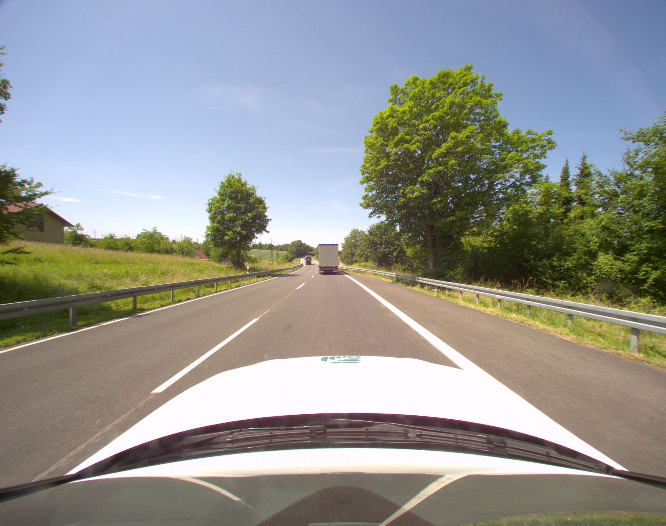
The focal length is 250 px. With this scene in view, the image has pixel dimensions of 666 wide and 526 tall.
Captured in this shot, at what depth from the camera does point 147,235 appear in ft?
170

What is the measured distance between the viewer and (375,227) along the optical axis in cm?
3753

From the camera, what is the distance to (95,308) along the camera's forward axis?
868 centimetres

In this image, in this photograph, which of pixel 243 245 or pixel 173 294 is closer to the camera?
pixel 173 294

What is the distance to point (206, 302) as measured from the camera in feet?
31.2

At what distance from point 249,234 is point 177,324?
25.9 m

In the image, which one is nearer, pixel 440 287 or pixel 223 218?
pixel 440 287

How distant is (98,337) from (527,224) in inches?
929

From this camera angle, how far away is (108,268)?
13.2 meters

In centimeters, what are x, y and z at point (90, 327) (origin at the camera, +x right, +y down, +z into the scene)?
(-593, 156, 598)

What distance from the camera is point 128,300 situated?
406 inches

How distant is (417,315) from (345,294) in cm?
498

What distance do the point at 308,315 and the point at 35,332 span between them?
5939 millimetres

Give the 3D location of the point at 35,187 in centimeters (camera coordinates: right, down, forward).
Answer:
(-1154, -279, 951)

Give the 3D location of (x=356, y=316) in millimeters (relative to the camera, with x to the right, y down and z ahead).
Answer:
(504, 1458, 6728)

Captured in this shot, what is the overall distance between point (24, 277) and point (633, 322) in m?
18.4

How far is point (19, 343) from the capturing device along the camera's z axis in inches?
188

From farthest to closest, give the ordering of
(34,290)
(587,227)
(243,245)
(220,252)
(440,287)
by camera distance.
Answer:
(220,252) > (243,245) > (440,287) > (587,227) > (34,290)

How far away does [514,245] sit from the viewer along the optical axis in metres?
18.5

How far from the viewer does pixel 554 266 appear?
16126mm

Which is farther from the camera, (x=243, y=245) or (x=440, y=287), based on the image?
(x=243, y=245)

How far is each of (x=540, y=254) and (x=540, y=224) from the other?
9.06ft

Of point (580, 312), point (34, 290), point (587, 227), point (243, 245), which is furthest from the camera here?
point (243, 245)
